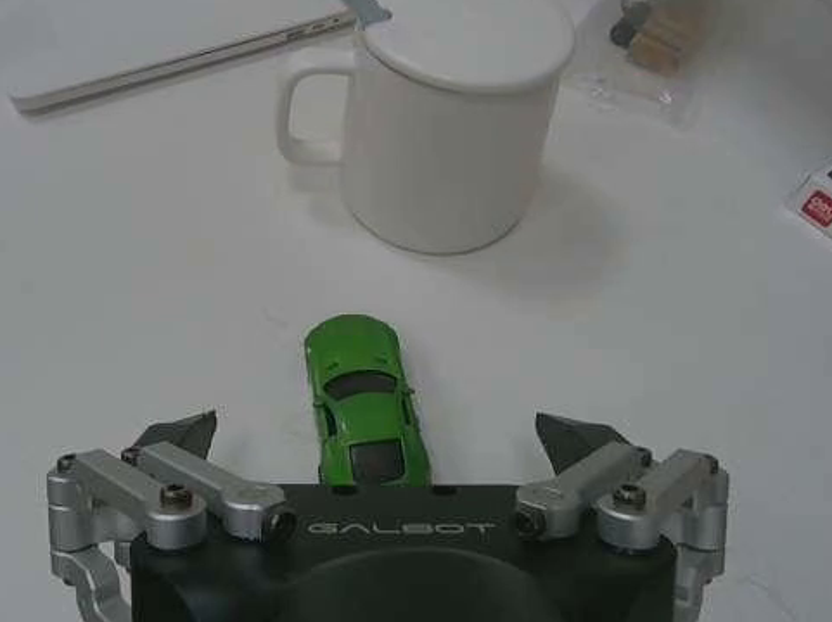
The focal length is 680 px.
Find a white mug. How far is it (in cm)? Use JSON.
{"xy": [454, 80], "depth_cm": 24.0}
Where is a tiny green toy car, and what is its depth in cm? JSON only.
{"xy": [365, 420], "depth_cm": 23.5}
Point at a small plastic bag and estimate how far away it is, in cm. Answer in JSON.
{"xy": [654, 31], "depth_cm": 40.2}
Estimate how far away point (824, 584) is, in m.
0.231
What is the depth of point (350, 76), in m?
0.277
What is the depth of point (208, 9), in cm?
40.8
